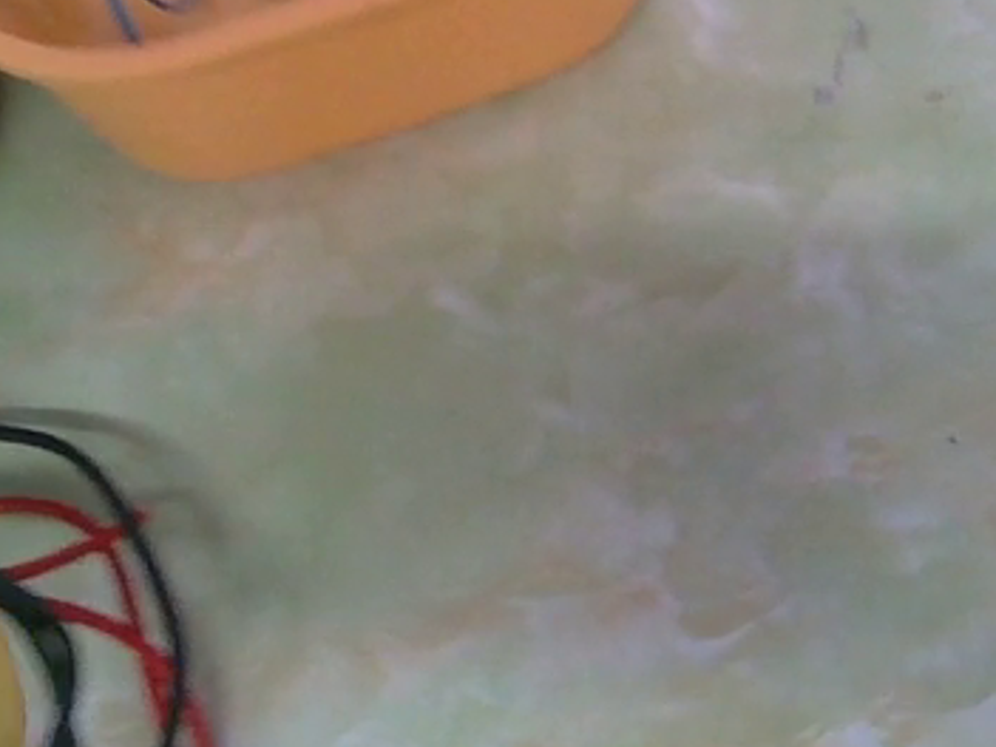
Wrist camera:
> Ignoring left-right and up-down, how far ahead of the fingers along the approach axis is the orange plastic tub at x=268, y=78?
135mm from the fingertips.
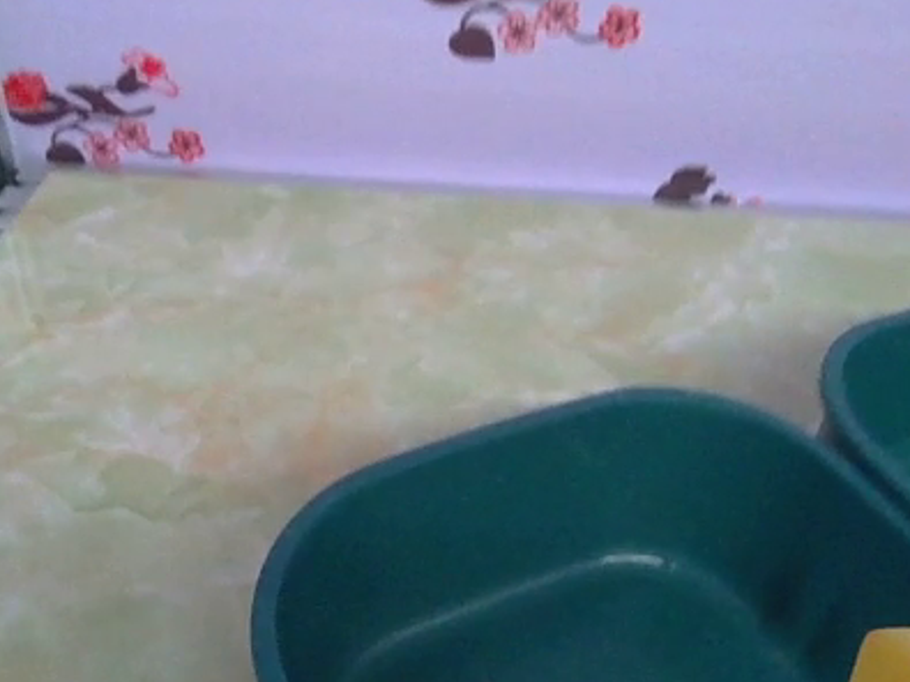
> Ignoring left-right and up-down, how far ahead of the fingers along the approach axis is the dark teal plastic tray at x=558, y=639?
122mm from the fingertips.
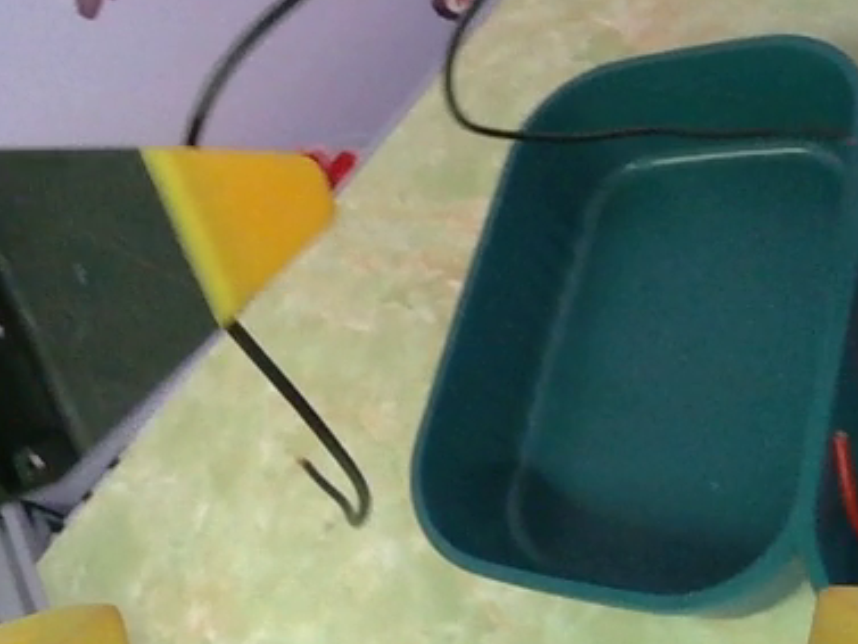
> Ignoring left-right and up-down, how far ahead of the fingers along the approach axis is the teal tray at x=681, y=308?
301mm from the fingertips.
